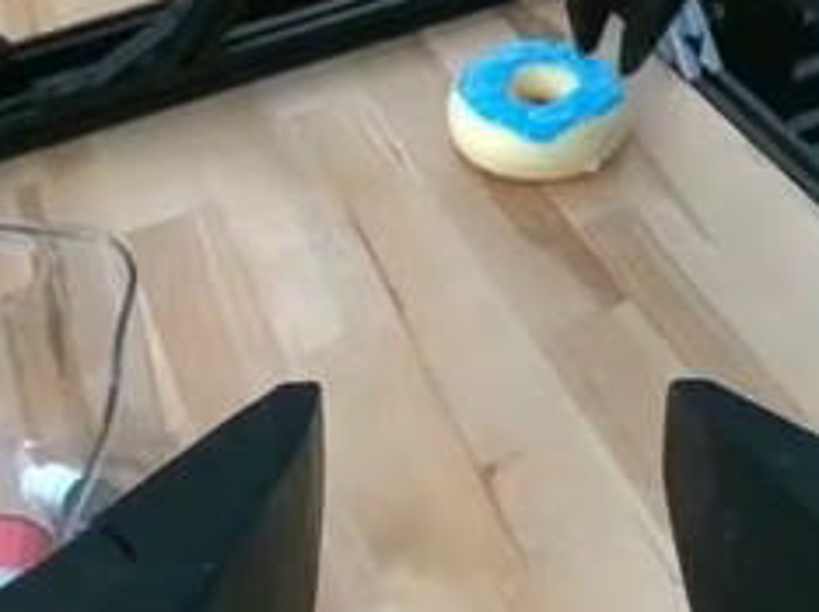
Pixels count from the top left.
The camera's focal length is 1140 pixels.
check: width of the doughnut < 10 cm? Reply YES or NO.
YES

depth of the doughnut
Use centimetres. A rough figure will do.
about 50 cm

